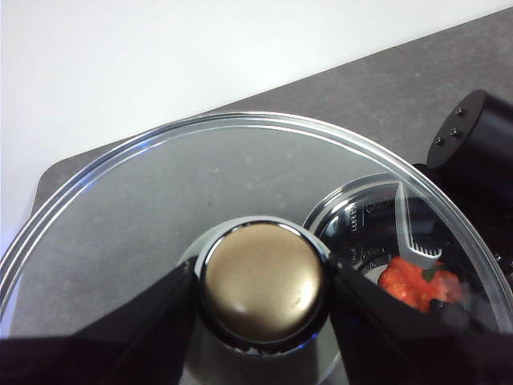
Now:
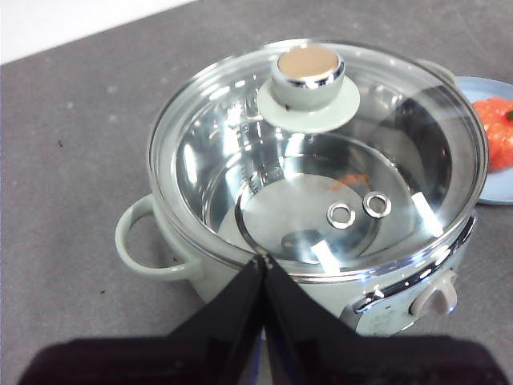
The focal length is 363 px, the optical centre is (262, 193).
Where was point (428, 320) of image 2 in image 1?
out of view
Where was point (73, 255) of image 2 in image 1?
hidden
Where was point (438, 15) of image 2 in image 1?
out of view
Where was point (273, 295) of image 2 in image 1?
on the gripper
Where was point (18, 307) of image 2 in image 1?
hidden
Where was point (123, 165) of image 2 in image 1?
hidden
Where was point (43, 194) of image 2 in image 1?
hidden
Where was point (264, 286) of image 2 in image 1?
on the gripper
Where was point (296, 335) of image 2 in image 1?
on the gripper
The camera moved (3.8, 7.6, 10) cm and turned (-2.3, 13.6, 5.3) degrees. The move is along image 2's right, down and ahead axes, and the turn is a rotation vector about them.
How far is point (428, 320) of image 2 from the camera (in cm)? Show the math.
Same point in image 1: out of view, so can't triangulate
Depth ≈ 31.5 cm
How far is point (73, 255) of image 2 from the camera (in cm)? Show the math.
Same point in image 1: hidden, so can't triangulate
Depth ≈ 38.6 cm
